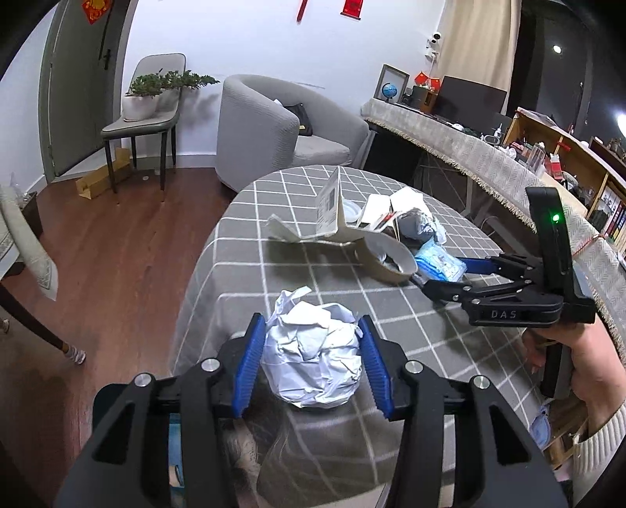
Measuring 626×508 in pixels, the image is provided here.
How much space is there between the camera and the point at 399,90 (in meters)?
1.404

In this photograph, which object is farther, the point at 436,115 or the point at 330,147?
the point at 436,115

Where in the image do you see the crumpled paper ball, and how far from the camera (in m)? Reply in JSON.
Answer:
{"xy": [313, 363], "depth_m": 0.090}

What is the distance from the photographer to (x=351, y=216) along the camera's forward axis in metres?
0.286

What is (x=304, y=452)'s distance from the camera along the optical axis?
11.6 cm

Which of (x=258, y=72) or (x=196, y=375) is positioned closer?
(x=196, y=375)

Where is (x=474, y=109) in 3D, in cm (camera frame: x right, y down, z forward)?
(102.9, -93.8, 102.4)

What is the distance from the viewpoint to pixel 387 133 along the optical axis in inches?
55.55

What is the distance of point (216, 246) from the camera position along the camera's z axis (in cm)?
19.9

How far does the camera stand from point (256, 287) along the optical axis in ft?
0.577

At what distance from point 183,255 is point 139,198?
0.599 m

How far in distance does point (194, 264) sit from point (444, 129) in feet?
4.227

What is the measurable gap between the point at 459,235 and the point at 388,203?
7.64 inches

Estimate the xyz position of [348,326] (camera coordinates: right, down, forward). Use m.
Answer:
(0.017, 0.030, 0.103)

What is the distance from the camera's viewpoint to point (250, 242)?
0.212m

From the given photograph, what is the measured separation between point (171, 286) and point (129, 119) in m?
0.952

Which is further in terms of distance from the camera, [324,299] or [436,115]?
[436,115]

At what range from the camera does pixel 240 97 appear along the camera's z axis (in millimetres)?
809
